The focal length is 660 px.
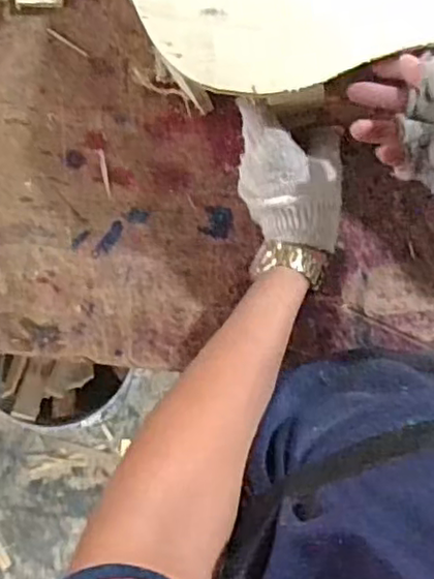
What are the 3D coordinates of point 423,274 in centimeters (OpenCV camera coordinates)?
(18.1, -1.4, 58.0)

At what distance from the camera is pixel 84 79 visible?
0.611 meters

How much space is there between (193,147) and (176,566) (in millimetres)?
356

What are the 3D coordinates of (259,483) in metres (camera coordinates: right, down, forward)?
(0.026, 0.116, 0.415)

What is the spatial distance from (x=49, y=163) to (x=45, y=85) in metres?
0.076

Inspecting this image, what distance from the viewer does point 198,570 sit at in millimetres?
386

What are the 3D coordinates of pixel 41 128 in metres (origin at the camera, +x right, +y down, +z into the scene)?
(-0.164, -0.151, 0.612)

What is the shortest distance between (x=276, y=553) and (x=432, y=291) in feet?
1.027

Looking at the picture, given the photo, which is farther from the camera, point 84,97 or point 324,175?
point 84,97

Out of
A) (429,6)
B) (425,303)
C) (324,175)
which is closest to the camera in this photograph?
(429,6)

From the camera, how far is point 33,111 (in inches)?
24.23

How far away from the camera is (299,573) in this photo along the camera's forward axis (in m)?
0.330

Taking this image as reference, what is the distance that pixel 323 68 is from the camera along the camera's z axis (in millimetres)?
469

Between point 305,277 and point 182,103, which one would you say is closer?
point 305,277

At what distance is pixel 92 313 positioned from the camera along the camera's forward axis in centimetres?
61.7

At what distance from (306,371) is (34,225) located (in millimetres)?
286

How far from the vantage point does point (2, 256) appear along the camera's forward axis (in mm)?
625

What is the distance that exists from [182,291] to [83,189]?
0.433ft

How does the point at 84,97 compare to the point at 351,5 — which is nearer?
the point at 351,5

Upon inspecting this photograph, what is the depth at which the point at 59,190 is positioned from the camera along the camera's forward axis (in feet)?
2.017

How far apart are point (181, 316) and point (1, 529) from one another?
99.2 centimetres

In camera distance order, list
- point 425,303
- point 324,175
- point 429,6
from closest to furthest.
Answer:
point 429,6, point 324,175, point 425,303

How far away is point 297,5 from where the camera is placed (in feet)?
1.538
